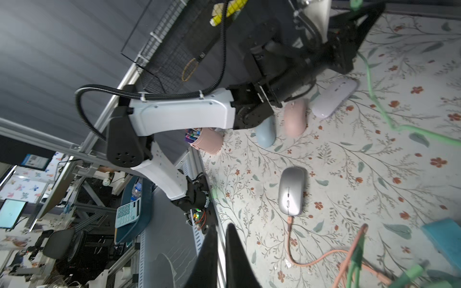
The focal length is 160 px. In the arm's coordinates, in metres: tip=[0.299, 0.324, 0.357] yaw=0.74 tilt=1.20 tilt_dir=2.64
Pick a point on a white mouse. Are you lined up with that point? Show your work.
White mouse: pixel (335, 95)
Going straight down, the gripper lands at: (339, 255)
Error right in the picture: about 0.108 m, ignoring height (the point only appears left of the landing spot because of the viewpoint)
Error up in the picture: about 0.311 m
Picture right, in the arm's axes = (cos(yaw), sin(yaw)) = (cos(0.74), sin(0.74)) = (0.738, 0.674)
Picture up, in the arm's axes = (-sin(yaw), cos(yaw)) = (-0.674, 0.738)
Move = error right * picture right + error up * picture up = 0.108 * (0.738, 0.674) + 0.311 * (-0.674, 0.738) = (-0.130, 0.302) m
New position = tip + move = (0.299, 0.324) + (-0.130, 0.302) = (0.169, 0.626) m
Distance to move = sqrt((-0.130)^2 + 0.302^2) = 0.329 m
Lined up (within 0.02 m)? 0.329 >= 0.02, so no
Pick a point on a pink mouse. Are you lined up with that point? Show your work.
Pink mouse: pixel (295, 108)
Going straight down, the gripper lands at: (339, 255)
Error right in the picture: about 0.014 m, ignoring height (the point only appears left of the landing spot because of the viewpoint)
Error up in the picture: about 0.325 m
Picture right, in the arm's axes = (cos(yaw), sin(yaw)) = (cos(0.74), sin(0.74)) = (0.738, 0.674)
Picture up, in the arm's axes = (-sin(yaw), cos(yaw)) = (-0.674, 0.738)
Move = error right * picture right + error up * picture up = 0.014 * (0.738, 0.674) + 0.325 * (-0.674, 0.738) = (-0.209, 0.249) m
New position = tip + move = (0.299, 0.324) + (-0.209, 0.249) = (0.090, 0.573) m
Distance to move = sqrt((-0.209)^2 + 0.249^2) = 0.325 m
Lined up (within 0.02 m)? 0.325 >= 0.02, so no
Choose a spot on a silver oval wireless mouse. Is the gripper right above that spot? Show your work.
Silver oval wireless mouse: pixel (290, 186)
Going straight down, the gripper lands at: (339, 255)
Error right in the picture: about -0.053 m
Error up in the picture: about 0.132 m
Picture right, in the arm's axes = (cos(yaw), sin(yaw)) = (cos(0.74), sin(0.74)) = (0.738, 0.674)
Picture up, in the arm's axes = (-sin(yaw), cos(yaw)) = (-0.674, 0.738)
Move = error right * picture right + error up * picture up = -0.053 * (0.738, 0.674) + 0.132 * (-0.674, 0.738) = (-0.128, 0.062) m
New position = tip + move = (0.299, 0.324) + (-0.128, 0.062) = (0.171, 0.386) m
Distance to move = sqrt((-0.128)^2 + 0.062^2) = 0.142 m
Lined up (within 0.02 m)? 0.142 >= 0.02, so no
